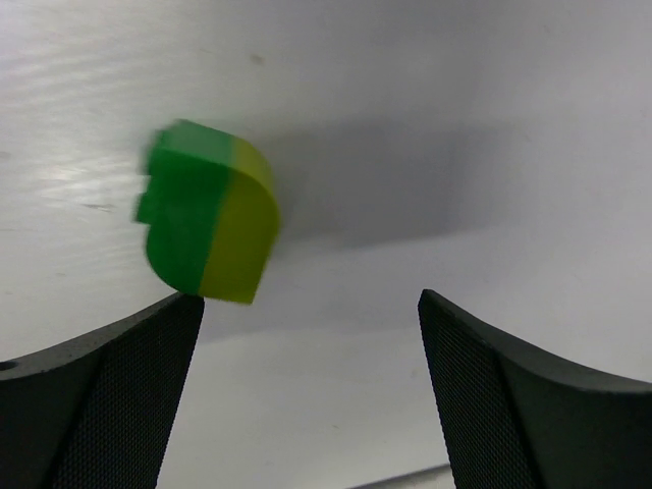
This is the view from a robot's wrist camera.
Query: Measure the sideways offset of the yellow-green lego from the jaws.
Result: Left: 2.7 centimeters.
